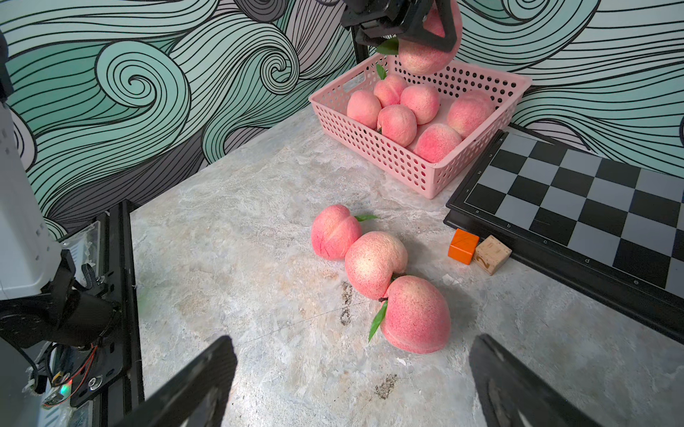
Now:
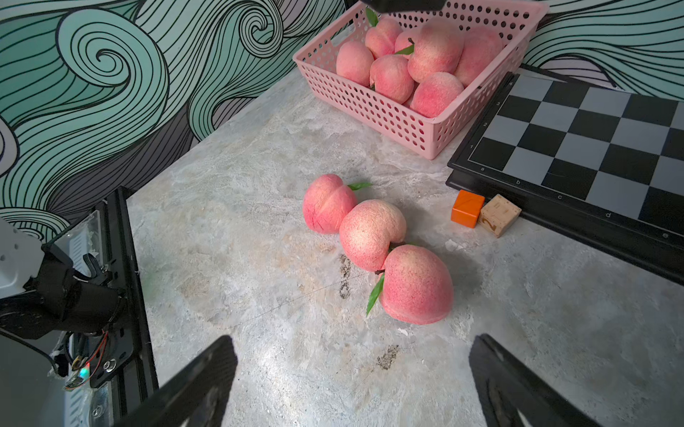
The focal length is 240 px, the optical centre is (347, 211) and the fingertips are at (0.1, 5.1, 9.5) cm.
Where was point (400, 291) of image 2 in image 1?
[403, 319]
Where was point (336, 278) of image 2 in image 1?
[337, 304]
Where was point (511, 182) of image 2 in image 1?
[502, 225]
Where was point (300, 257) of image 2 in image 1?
[303, 281]
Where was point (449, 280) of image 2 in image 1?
[447, 312]
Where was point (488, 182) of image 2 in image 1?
[482, 224]
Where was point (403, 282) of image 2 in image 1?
[406, 310]
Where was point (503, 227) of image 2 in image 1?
[496, 265]
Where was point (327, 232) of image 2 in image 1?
[332, 259]
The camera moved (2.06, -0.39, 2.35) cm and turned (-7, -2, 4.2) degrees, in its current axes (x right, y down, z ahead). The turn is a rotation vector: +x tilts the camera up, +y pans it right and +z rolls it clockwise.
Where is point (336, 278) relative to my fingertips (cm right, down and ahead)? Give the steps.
In image 1: (337, 304)
Lens distortion: small
Corrected for the turn = (337, 304) rotated by (7, 2, -4.2) degrees = (351, 272)
Shift in x = 351 − 336 = 15 px
Pixels from centre = 351 − 347 = 4 px
Depth = (focal length × move right − pixels from centre × move ahead) / shift = (240 × 2.06 − 4 × 2.35) / 15 = (494.4 − 9.4) / 15 = 485 / 15 = 32.3 cm
Right of the camera ≈ -1.6 cm
Down from the camera ≈ 8.4 cm
From the fingertips = (right, down, depth) − fingertips = (-1.6, 8.4, 32.3) − (0.1, 5.1, 9.5) = (-1.7, 3.3, 22.8) cm
Would closing now pinch that exact spot? no
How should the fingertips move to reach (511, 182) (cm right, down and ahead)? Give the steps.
In image 1: (502, 225)
Lens distortion: small
Corrected for the turn = (502, 225) rotated by (7, 2, -4.2) degrees = (514, 184)
Shift in x = 514 − 511 = 3 px, too small to triangulate
Depth by eye ≈ 27.3 cm
Right of the camera ≈ 18.5 cm
Down from the camera ≈ -3.1 cm
From the fingertips = (right, down, depth) − fingertips = (18.5, -3.1, 27.3) − (0.1, 5.1, 9.5) = (18.4, -8.2, 17.8) cm
Would closing now pinch that exact spot? no
